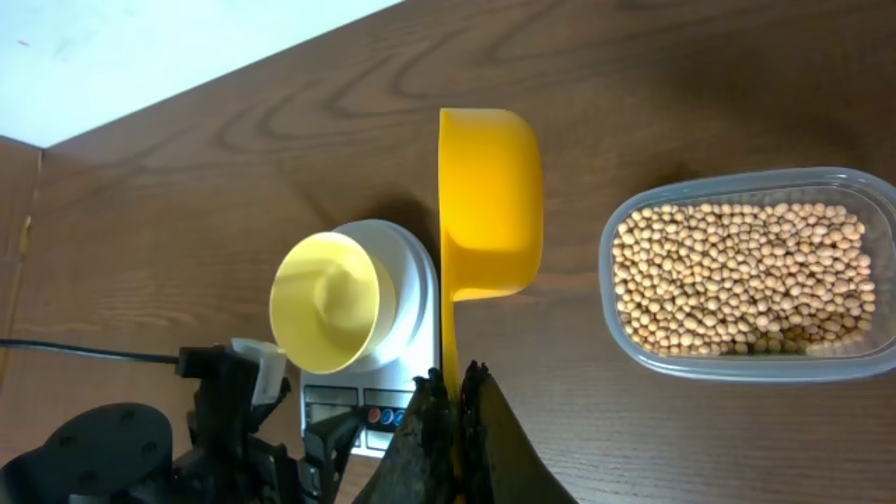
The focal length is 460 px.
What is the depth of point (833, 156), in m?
0.312
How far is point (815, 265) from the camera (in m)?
0.277
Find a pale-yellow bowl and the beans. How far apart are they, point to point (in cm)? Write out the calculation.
Pale-yellow bowl: pixel (325, 303), depth: about 43.0 cm
Beans: pixel (741, 273), depth: about 28.3 cm
Gap across the image: about 30.1 cm
Depth gap = 43.0 - 28.3 = 14.7 cm
Straight-line distance = sqrt(gap across the image^2 + depth gap^2) = sqrt(30.1^2 + 14.7^2) = 33.5 cm
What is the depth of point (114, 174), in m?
0.734
